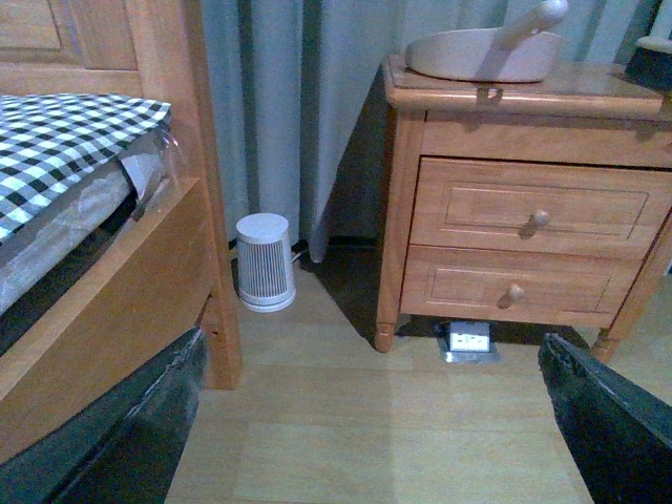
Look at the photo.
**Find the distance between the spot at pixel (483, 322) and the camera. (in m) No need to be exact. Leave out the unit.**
0.89

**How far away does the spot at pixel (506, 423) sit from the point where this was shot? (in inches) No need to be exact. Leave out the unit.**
28

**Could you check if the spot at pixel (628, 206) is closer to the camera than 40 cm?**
No

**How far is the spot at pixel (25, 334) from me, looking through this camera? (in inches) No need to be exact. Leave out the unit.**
11

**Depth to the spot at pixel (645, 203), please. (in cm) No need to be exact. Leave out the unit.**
62

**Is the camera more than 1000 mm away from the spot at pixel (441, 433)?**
No

